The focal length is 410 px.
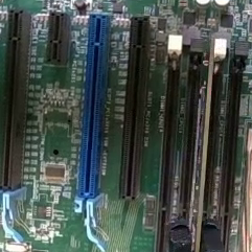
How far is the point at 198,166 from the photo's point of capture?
203 millimetres

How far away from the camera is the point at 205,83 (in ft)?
0.655

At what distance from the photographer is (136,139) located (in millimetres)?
200

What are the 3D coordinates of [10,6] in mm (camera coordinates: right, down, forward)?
(-59, -61, 216)

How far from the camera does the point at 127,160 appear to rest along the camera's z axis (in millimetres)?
200

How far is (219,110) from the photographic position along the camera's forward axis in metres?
0.200

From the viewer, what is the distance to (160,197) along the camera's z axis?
206mm

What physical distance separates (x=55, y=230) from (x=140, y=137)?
0.066m

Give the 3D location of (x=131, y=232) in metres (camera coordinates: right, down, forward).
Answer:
(0.003, 0.054, 0.211)

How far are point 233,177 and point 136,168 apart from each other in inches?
1.89

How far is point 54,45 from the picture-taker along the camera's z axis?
7.99 inches

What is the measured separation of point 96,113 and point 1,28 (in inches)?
2.67

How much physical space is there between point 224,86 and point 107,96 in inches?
2.33

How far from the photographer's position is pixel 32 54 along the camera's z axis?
0.215 metres

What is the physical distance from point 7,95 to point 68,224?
0.236 feet

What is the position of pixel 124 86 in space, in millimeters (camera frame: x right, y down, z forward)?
(0, -20, 209)

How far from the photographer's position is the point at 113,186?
0.694 feet
